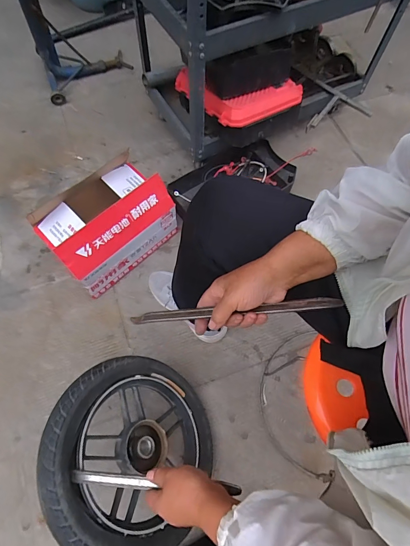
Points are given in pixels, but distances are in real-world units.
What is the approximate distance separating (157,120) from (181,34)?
1.445 feet

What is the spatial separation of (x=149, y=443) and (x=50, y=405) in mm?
304

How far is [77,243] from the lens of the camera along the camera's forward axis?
0.754m

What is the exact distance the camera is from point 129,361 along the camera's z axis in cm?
68.5

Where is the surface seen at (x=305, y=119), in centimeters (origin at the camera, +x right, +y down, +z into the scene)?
(34.5, -52.5, 114.0)

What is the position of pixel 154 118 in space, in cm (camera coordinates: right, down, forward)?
(-18.1, -55.1, 118.6)

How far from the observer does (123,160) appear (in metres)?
0.878

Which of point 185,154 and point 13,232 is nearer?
point 13,232

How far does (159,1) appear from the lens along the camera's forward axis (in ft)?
2.522

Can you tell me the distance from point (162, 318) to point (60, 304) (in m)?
0.541

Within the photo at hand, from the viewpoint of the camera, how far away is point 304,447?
2.496ft

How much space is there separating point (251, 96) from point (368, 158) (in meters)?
0.539

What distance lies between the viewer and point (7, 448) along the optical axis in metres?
0.761

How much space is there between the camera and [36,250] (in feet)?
3.187

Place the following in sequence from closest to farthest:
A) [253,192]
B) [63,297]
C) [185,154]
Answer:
[253,192] < [63,297] < [185,154]

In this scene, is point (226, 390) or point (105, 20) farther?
point (105, 20)

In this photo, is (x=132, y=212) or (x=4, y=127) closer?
(x=132, y=212)

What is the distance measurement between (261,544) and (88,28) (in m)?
1.730

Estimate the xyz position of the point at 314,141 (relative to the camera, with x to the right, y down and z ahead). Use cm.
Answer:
(37.5, -45.0, 113.9)

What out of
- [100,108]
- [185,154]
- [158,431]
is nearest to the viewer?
[158,431]

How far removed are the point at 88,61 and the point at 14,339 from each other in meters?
1.037

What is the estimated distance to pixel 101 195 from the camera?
0.872 meters

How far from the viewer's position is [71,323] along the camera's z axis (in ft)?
2.895
